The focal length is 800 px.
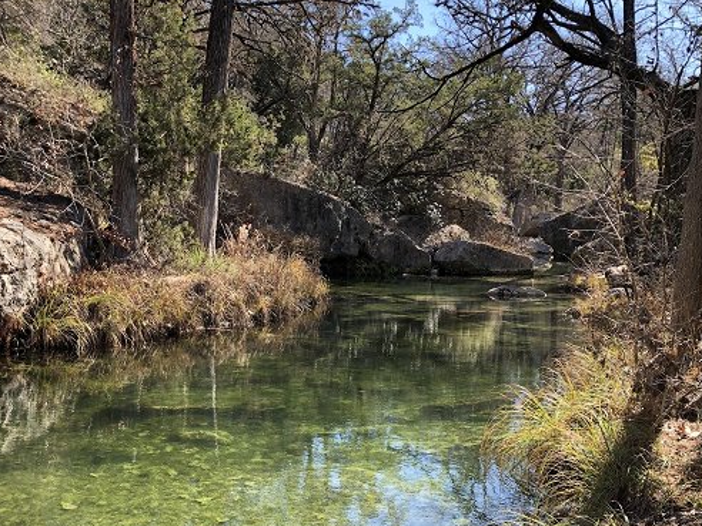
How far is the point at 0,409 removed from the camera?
742 cm

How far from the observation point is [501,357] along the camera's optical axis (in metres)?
10.9

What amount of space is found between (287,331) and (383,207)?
499 inches

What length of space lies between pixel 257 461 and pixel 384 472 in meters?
1.00

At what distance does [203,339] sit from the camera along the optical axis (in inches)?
447

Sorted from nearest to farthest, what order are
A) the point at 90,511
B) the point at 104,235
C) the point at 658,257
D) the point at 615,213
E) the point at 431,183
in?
the point at 90,511, the point at 615,213, the point at 658,257, the point at 104,235, the point at 431,183

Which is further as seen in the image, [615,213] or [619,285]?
[619,285]

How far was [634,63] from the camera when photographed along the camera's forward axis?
33.3 feet

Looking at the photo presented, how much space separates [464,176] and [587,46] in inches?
624

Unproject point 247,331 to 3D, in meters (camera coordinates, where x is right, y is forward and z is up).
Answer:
(-1.59, 12.31, -1.05)

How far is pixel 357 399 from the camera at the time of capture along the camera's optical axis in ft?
27.6

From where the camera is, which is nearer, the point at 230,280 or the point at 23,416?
the point at 23,416

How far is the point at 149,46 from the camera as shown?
13513 millimetres

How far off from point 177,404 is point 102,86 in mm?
9833

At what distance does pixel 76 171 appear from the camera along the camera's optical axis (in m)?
12.5

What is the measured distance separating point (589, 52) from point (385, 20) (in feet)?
44.8

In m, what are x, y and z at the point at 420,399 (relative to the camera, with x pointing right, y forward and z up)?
(0.73, 8.46, -1.45)

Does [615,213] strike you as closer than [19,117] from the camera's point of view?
Yes

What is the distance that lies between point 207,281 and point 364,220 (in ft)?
31.7

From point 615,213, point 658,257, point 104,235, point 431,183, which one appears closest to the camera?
point 615,213

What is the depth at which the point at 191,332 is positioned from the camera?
11627 millimetres

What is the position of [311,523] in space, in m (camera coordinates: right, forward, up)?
(-0.25, 4.99, -1.63)

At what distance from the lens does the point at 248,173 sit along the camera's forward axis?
1896 cm
